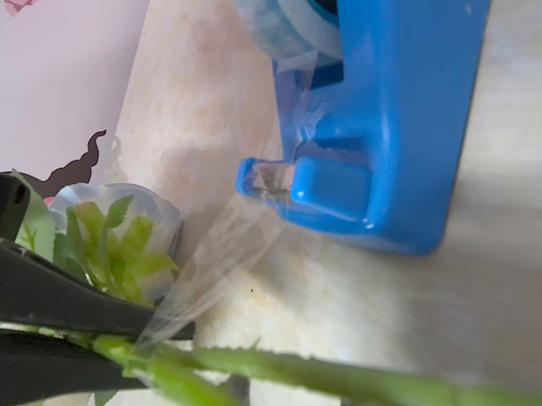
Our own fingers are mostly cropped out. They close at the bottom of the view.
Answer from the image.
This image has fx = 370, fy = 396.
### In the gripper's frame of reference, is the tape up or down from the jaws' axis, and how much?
77 millimetres up

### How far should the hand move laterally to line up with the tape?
2 millimetres to the left

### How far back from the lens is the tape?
approx. 101 millimetres

